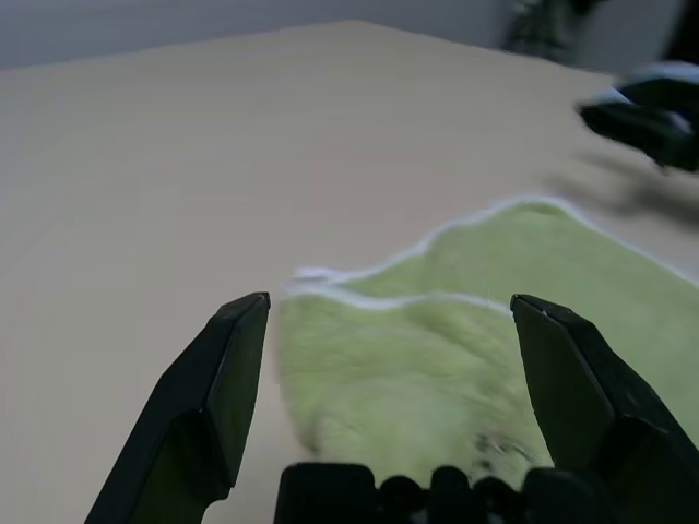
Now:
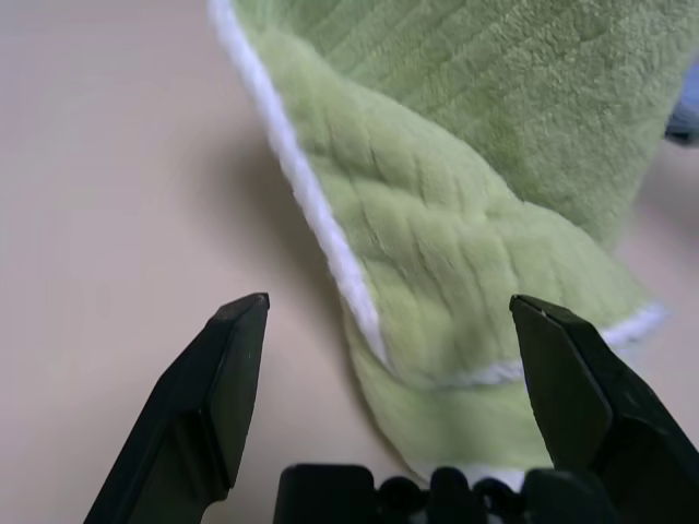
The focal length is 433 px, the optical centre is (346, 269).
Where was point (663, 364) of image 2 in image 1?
[670, 360]
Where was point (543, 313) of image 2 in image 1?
on the gripper
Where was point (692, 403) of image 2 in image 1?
[694, 387]
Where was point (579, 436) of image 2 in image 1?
on the gripper
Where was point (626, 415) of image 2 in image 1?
on the gripper
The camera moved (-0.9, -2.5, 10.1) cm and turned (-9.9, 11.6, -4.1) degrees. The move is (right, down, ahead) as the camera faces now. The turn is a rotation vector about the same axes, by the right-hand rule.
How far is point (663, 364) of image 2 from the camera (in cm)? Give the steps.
In image 1: (670, 360)
Lens distortion: small
With the camera's turn undone = (670, 360) rotated by (9.9, -11.6, 4.1) degrees = (541, 295)
Shift in x = 541 - 663 = -122 px
Pixels from centre = 541 - 346 = 195 px
Depth = (focal length * move right - pixels from centre * move ahead) / shift = (433 * (-0.9) - 195 * 10.1) / (-122) = (-389.7 - 1969.5) / (-122) = -2359.2 / (-122) = 19.3 cm
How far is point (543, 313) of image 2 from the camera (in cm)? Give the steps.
In image 1: it moves with the camera, so can't triangulate
Estimated depth ≈ 10.0 cm
